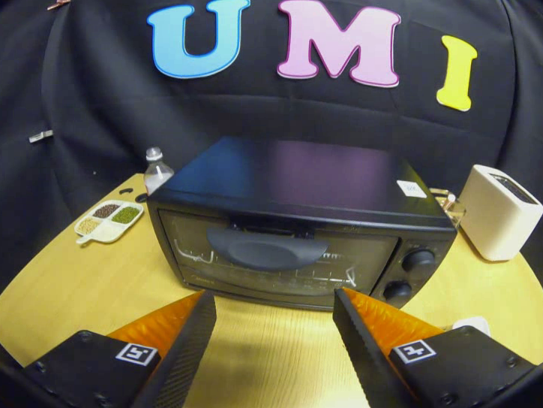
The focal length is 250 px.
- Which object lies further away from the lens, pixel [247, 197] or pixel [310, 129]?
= pixel [310, 129]
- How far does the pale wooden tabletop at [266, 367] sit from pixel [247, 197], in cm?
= 22.6
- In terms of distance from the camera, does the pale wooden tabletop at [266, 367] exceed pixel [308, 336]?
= nope
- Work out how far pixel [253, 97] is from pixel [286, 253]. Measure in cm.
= 63.6
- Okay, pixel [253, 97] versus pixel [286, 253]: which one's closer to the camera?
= pixel [286, 253]
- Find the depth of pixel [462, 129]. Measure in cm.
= 63.8
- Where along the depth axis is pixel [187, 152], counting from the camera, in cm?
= 80.5
